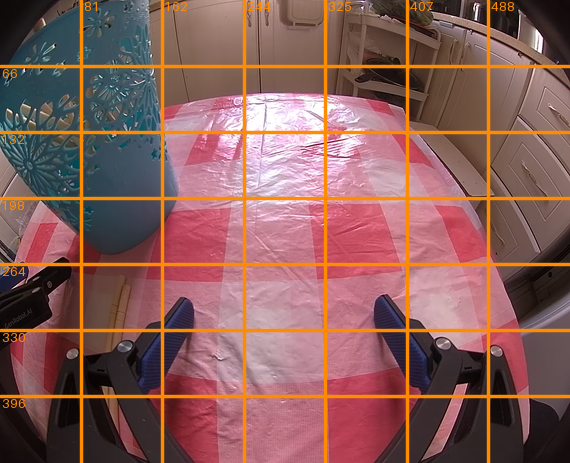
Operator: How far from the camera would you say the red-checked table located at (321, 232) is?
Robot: approximately 0.140 m
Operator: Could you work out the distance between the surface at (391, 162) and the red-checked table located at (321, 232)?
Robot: approximately 0.112 m
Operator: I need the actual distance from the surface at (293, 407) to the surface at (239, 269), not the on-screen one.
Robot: approximately 0.083 m
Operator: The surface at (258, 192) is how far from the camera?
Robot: approximately 0.160 m
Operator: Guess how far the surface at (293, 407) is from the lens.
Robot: approximately 0.083 m
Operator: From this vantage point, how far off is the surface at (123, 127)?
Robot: approximately 0.078 m
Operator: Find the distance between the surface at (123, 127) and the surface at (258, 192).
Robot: approximately 0.106 m
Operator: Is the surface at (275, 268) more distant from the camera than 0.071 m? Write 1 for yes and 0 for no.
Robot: 1
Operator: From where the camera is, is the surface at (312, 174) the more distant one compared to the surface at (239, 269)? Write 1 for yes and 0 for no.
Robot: 1
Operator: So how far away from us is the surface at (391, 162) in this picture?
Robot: approximately 0.182 m
